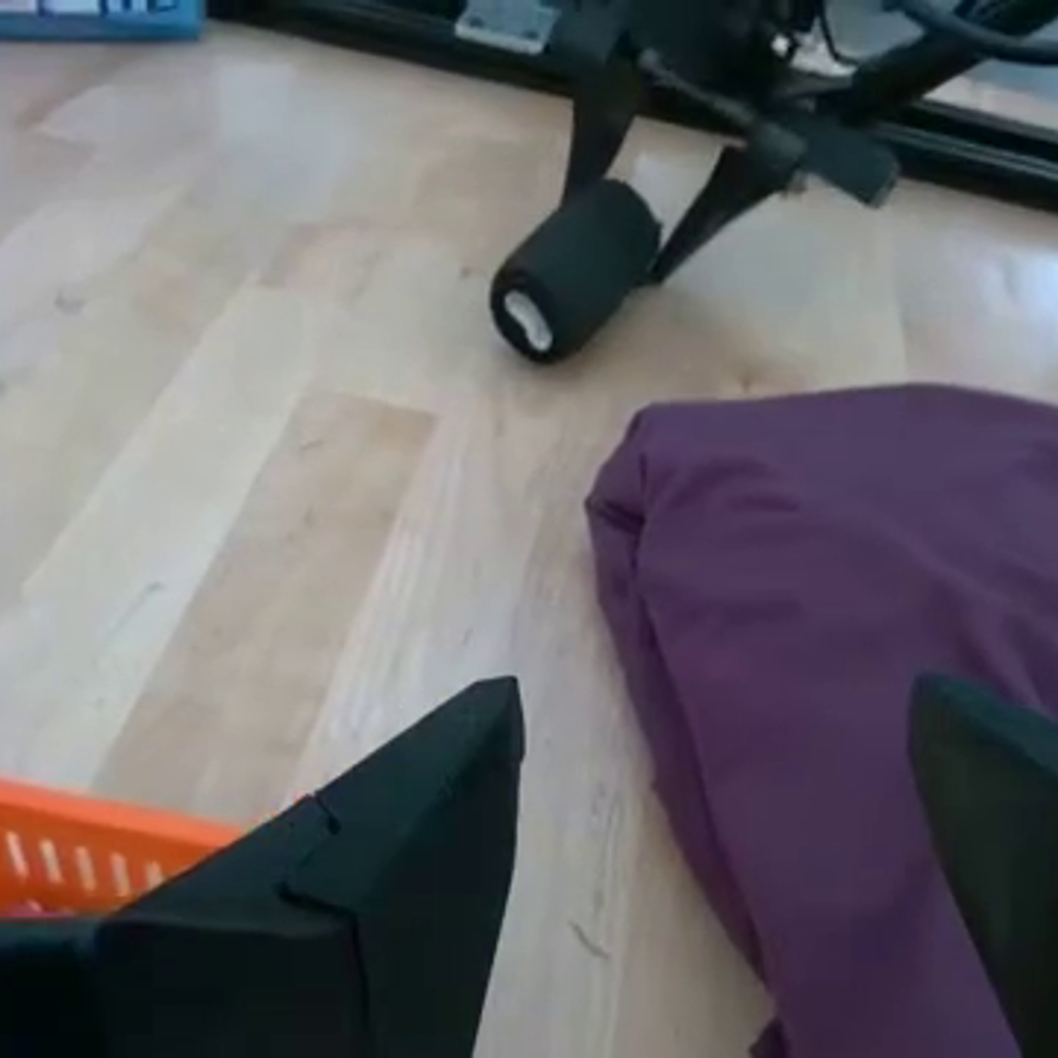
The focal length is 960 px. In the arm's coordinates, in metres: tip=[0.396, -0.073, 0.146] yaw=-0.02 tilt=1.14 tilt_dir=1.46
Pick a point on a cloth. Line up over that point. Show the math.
Cloth: at (974, 648)
Spot straight below the gripper: below the image
Error right in the image ≈ 0.087 m
Error up in the image ≈ 0.078 m
Image right, in the arm's axes = (cos(yaw), sin(yaw)) = (cos(-0.02), sin(-0.02)) = (1.000, -0.020)
Image up, in the arm's axes = (-sin(yaw), cos(yaw)) = (0.020, 1.000)
Move = error right × image right + error up × image up = 0.087 × (1.000, -0.020) + 0.078 × (0.020, 1.000) = (0.089, 0.076) m
New position = tip + move = (0.396, -0.073) + (0.089, 0.076) = (0.485, 0.003) m
Distance to move = √(0.089² + 0.076²) = 0.117 m
Lined up before the move (within 0.02 m)? 0.117 ≥ 0.02, so no
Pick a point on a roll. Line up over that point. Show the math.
Roll: at (574, 271)
Spot straight below the gripper: below the image
Error right in the image ≈ -0.013 m
Error up in the image ≈ 0.261 m
Image right, in the arm's axes = (cos(yaw), sin(yaw)) = (cos(-0.02), sin(-0.02)) = (1.000, -0.020)
Image up, in the arm's axes = (-sin(yaw), cos(yaw)) = (0.020, 1.000)
Move = error right × image right + error up × image up = -0.013 × (1.000, -0.020) + 0.261 × (0.020, 1.000) = (-0.008, 0.261) m
New position = tip + move = (0.396, -0.073) + (-0.008, 0.261) = (0.388, 0.188) m
Distance to move = √((-0.008)² + 0.261²) = 0.261 m
Lined up before the move (within 0.02 m)? 0.261 ≥ 0.02, so no
